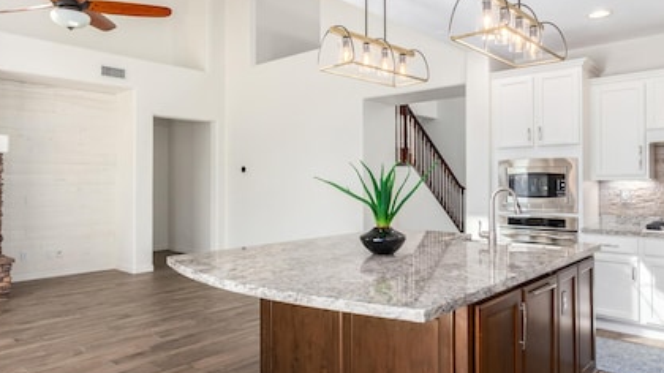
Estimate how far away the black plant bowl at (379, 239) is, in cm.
263.5
